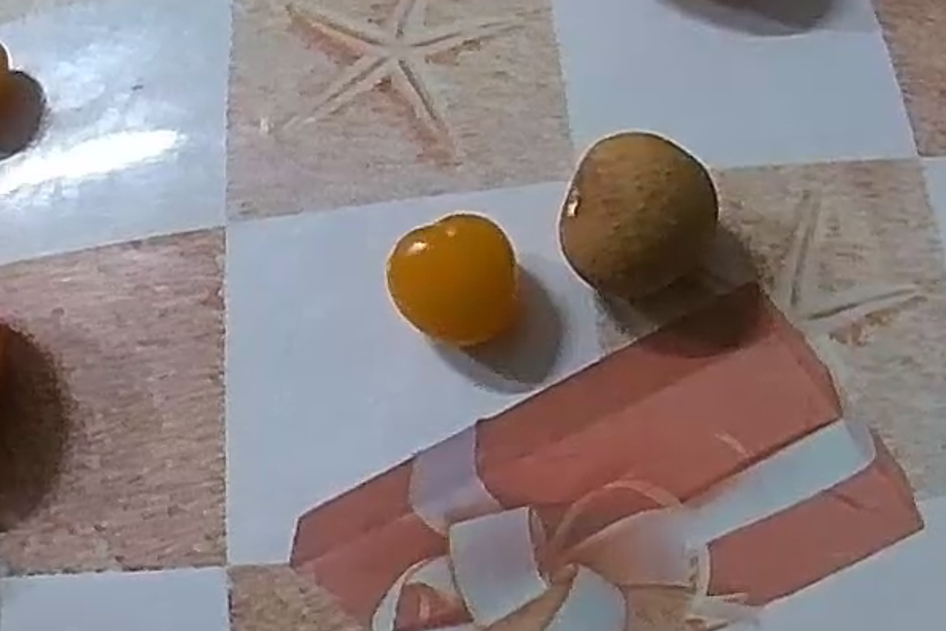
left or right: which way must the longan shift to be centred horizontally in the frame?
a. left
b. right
a

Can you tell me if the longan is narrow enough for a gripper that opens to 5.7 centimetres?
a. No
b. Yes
b

